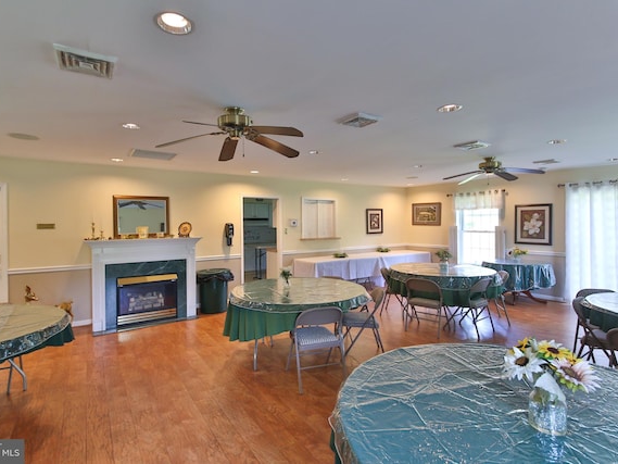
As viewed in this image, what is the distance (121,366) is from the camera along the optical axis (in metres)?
3.43

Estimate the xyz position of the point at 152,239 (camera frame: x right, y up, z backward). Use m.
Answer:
(-2.33, -0.11, -4.92)

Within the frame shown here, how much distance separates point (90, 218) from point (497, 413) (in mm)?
5376

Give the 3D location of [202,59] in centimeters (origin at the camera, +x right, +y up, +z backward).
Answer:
(-59, 96, -184)

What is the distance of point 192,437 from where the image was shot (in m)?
2.29

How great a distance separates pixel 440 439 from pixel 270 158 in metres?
4.01

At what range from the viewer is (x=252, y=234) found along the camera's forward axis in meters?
9.59

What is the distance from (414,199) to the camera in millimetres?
8789

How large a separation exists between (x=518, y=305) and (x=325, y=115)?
5.34 metres

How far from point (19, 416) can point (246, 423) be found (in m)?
1.75

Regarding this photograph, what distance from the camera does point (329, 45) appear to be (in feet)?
5.68

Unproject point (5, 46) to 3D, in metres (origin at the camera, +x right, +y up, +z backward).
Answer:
(-1.53, 0.94, -1.64)

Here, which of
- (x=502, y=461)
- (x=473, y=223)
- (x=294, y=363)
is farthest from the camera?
(x=473, y=223)

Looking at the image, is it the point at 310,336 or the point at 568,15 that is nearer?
the point at 568,15

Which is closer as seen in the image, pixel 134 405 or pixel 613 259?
pixel 134 405

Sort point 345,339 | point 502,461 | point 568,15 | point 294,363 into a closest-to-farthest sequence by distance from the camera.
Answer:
point 502,461 → point 568,15 → point 294,363 → point 345,339

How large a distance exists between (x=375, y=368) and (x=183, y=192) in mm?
4788

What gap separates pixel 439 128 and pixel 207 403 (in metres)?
3.24

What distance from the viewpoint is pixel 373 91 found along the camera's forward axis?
2353 mm

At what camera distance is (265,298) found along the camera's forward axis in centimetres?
321

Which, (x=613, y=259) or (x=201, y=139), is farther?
(x=613, y=259)

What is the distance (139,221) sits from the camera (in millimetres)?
5226

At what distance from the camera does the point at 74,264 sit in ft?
15.6
